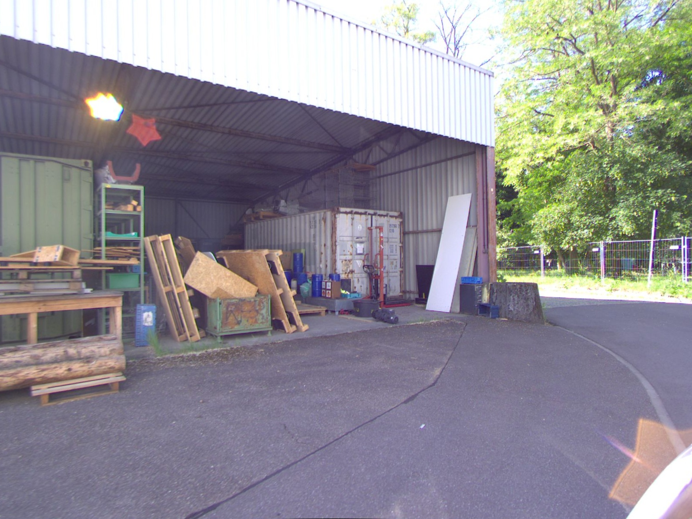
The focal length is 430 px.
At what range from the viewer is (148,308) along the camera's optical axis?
26.4 ft

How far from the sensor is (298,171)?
16897 mm

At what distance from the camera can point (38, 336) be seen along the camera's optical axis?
6.65m

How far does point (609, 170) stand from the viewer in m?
18.1

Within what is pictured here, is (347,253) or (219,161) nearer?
(347,253)

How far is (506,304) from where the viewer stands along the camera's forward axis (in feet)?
31.5

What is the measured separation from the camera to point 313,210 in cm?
1208

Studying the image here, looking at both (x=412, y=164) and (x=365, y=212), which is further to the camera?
(x=412, y=164)

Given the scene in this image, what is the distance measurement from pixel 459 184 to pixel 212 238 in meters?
12.4

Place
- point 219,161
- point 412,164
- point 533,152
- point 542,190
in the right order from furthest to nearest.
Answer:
point 542,190 > point 533,152 > point 219,161 > point 412,164

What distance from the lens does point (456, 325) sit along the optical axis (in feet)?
28.1

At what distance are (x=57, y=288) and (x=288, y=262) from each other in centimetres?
756

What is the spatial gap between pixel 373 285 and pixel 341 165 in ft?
14.2

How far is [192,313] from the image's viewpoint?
22.9ft

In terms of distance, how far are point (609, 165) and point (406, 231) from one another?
11.0m

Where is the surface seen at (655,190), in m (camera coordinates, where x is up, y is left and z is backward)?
(2.59, -12.14, -17.13)

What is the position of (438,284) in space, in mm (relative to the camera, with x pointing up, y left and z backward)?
(-617, -2333, -10927)

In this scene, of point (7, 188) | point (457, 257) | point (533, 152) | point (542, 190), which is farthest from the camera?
point (542, 190)

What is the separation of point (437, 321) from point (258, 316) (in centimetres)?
374

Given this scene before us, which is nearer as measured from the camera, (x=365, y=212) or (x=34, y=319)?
(x=34, y=319)

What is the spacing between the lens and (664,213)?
17055 millimetres

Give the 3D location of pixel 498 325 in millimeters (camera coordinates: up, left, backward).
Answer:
(-1265, -3047, -8678)

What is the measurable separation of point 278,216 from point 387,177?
367 cm
